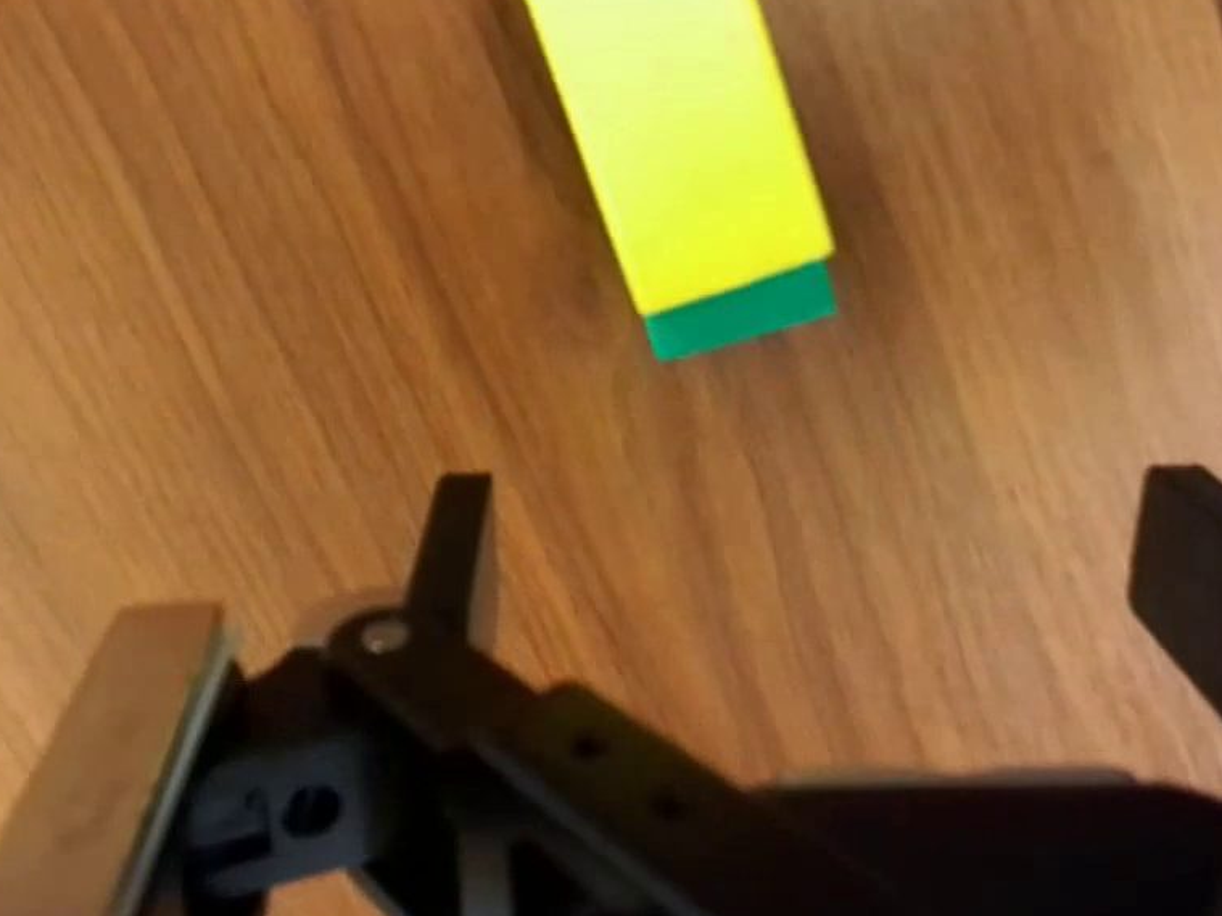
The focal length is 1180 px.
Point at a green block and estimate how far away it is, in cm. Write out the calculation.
Location: (789, 300)
Edges: (650, 343), (831, 285)
Size in the image = sqrt((831 - 650)^2 + (343 - 285)^2) = 190 px
Physical size ≈ 2.9 cm
Distance from the camera = focal length * physical size / size in the image = 1180 * 2.9 / 190 = 18.0 cm
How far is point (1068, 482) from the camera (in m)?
0.226
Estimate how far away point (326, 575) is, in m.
0.229
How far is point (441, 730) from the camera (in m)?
0.095
